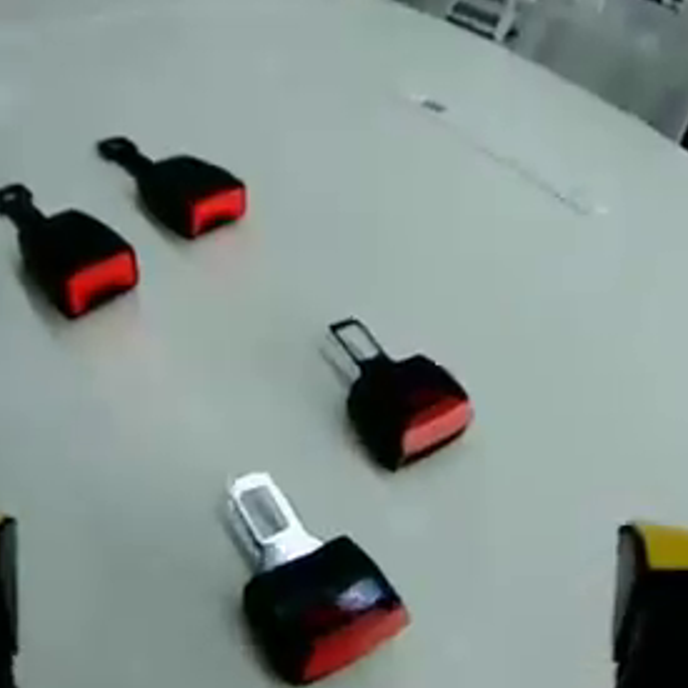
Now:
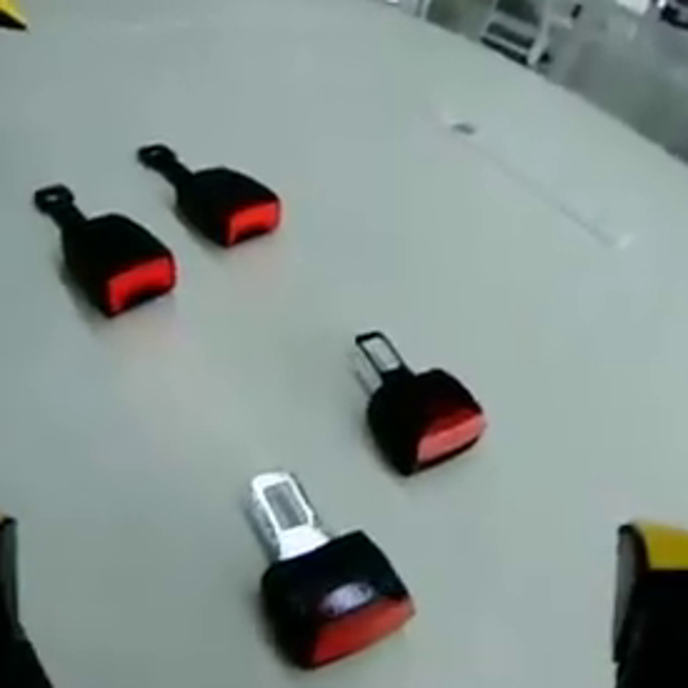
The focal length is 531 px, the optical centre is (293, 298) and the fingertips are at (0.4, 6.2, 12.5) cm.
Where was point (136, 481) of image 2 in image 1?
[105, 492]
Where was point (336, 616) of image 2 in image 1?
[326, 628]
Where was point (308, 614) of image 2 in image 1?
[297, 627]
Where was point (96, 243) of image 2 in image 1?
[55, 242]
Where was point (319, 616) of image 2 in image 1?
[308, 629]
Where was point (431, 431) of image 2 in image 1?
[416, 422]
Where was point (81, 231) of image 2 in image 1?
[39, 230]
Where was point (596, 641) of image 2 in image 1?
[595, 638]
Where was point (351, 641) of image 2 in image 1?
[343, 654]
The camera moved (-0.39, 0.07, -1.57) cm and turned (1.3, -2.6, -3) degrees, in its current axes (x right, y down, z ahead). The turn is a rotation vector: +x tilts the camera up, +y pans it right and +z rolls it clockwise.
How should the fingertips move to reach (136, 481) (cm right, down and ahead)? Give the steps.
In image 1: (105, 492)
Lens distortion: too large to triangulate
Depth: about 22.2 cm
Right of the camera: about -7.1 cm
Down from the camera: about 8.3 cm
Offset = (right, down, depth) - fingertips = (-7.1, 8.3, 22.2) - (0.4, 6.2, 12.5) = (-7.5, 2.1, 9.7) cm
Would closing now pinch that exact spot? no
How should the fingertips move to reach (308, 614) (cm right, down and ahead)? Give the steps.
In image 1: (297, 627)
Lens distortion: too large to triangulate
Depth: about 17.1 cm
Right of the camera: about 0.6 cm
Down from the camera: about 11.7 cm
Offset = (right, down, depth) - fingertips = (0.6, 11.7, 17.1) - (0.4, 6.2, 12.5) = (0.2, 5.5, 4.6) cm
Would closing now pinch that exact spot? no
